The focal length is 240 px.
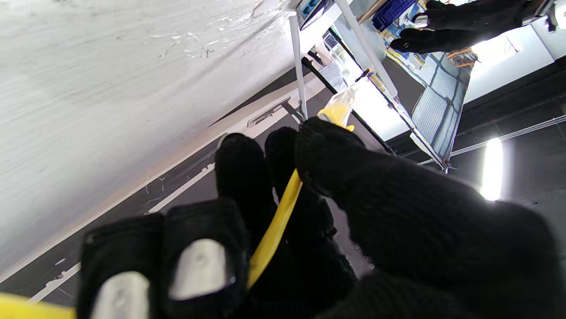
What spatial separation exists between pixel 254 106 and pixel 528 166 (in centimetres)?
429.6

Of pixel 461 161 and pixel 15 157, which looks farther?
pixel 461 161

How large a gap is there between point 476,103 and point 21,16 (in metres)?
5.285

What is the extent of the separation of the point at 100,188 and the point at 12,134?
255 millimetres

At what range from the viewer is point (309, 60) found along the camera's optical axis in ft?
3.397

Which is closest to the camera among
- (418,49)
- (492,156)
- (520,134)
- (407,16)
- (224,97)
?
(418,49)

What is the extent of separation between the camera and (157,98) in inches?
11.34

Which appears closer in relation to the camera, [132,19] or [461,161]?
[132,19]

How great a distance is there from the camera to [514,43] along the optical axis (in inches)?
126.09

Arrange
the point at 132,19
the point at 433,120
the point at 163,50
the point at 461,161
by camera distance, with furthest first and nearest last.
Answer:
the point at 461,161
the point at 433,120
the point at 163,50
the point at 132,19

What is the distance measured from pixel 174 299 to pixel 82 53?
0.178 metres

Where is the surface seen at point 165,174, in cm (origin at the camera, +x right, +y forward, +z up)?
(-27.0, 57.2, -3.2)

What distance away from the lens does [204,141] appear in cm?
65.1

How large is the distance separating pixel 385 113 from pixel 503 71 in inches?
131.22

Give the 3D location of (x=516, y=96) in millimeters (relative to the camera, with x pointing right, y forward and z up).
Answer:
(3595, 3595, 965)

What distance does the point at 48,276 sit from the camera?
0.413 meters

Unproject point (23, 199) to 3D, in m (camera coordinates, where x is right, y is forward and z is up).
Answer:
(-0.261, 0.241, -0.039)

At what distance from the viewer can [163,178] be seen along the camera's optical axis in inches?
22.30

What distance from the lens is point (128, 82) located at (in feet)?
0.716

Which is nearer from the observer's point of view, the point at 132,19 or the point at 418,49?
the point at 132,19

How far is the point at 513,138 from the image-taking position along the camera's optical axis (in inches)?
141.21

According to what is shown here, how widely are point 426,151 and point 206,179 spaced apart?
158.9 cm

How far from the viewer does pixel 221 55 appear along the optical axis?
325 mm
